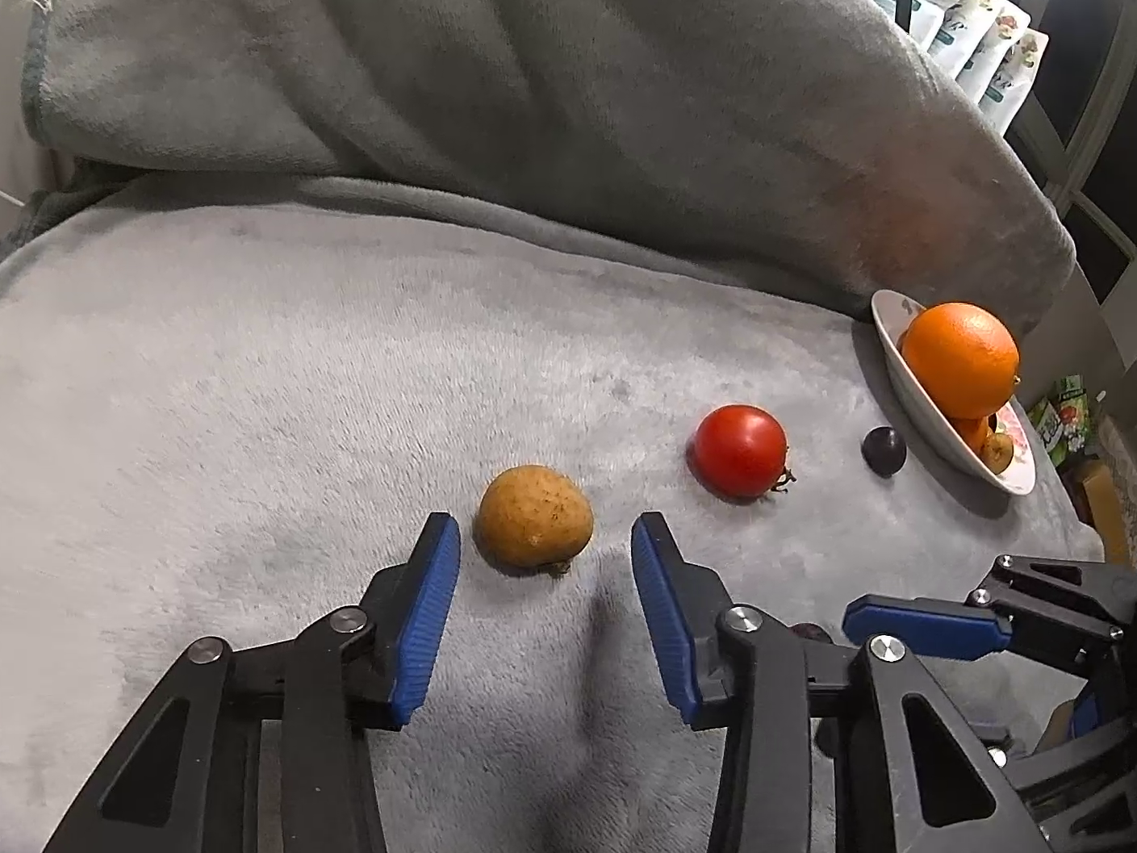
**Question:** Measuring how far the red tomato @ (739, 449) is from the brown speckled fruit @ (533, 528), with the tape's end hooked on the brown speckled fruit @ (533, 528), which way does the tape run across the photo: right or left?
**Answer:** right

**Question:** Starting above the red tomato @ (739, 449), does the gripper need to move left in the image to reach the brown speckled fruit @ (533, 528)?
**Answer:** yes

